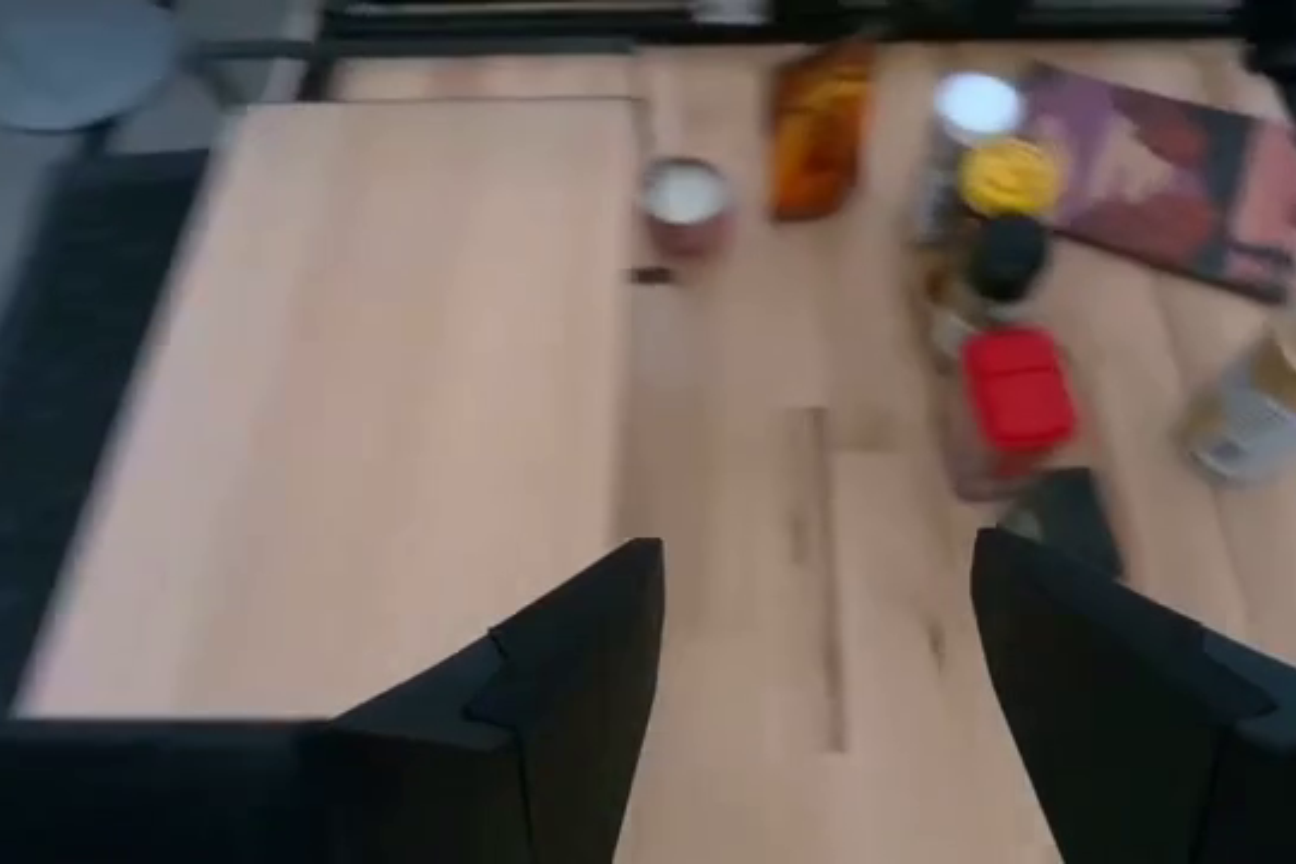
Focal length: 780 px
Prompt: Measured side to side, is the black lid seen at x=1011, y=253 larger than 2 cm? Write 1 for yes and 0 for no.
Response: 1

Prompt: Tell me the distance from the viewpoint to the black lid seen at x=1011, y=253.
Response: Approx. 395 mm.

